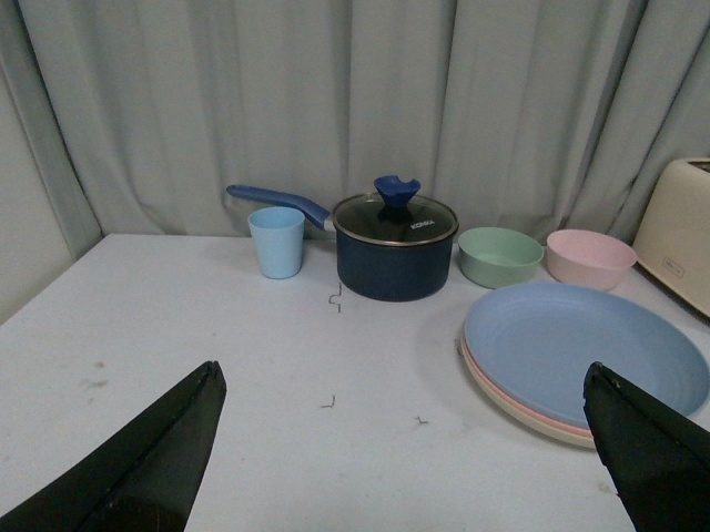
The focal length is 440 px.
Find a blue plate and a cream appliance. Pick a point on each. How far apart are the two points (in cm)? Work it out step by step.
Blue plate: pixel (536, 335), depth ≈ 51.1 cm
Cream appliance: pixel (671, 244), depth ≈ 60.9 cm
Offset across the image ≈ 25.6 cm
Depth offset = 60.9 − 51.1 = 9.8 cm
Total distance = √(offset across the image² + depth offset²) = √(25.6² + 9.8²) = 27.4 cm
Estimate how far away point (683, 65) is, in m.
0.558
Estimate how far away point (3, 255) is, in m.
0.558
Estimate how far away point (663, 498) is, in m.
0.078
